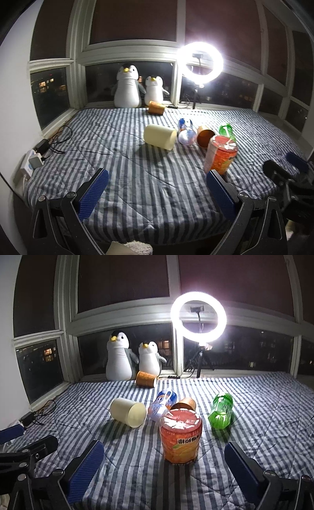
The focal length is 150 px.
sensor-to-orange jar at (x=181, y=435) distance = 24 cm
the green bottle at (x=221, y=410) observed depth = 36 cm
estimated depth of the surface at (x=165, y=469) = 27 cm
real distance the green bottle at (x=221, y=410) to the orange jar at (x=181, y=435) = 18 cm
